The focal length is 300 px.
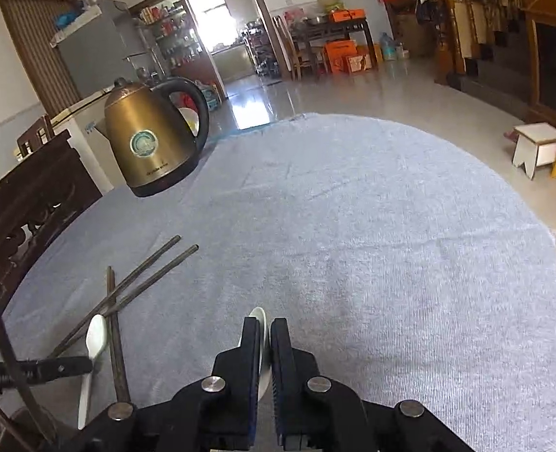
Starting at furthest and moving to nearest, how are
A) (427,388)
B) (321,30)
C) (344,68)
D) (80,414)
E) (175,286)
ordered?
(344,68), (321,30), (175,286), (80,414), (427,388)

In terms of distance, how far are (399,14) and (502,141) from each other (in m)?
3.49

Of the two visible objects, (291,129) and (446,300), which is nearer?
(446,300)

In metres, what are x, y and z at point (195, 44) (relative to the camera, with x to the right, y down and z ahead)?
(-1.174, -2.724, 3.735)

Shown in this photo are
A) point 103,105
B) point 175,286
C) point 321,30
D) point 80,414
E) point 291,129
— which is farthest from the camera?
point 321,30

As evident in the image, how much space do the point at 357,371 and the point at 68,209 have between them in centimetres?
88.5

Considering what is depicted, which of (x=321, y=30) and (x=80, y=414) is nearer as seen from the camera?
(x=80, y=414)

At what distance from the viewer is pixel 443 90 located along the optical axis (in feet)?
7.74

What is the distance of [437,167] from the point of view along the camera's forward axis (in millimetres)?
352

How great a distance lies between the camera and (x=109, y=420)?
0.181 ft

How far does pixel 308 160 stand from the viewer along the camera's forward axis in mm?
457

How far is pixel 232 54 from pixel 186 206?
4.63 meters

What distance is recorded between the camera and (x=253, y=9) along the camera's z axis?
12.038 feet

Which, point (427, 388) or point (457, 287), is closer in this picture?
point (427, 388)

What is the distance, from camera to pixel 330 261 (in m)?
0.28

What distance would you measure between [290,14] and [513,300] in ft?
14.96

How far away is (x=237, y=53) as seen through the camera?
13.728 feet

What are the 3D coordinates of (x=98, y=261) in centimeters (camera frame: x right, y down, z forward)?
(-28.6, 5.3, 41.6)

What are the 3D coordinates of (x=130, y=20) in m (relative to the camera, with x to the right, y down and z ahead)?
(-1.589, -2.343, 2.456)

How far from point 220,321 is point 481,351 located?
22.3 cm

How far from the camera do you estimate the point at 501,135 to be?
1510 millimetres

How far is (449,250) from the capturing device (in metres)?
0.25

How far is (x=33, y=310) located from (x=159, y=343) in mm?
323
